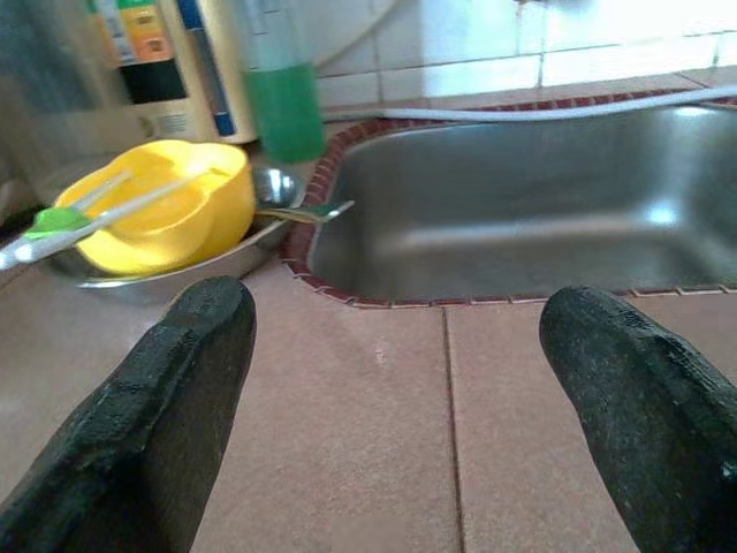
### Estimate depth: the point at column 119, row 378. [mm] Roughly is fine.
65 mm

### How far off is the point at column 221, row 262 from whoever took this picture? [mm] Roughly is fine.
247 mm

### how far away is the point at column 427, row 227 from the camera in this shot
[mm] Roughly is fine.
552 mm

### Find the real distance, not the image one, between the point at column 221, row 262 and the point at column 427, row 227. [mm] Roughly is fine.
342 mm

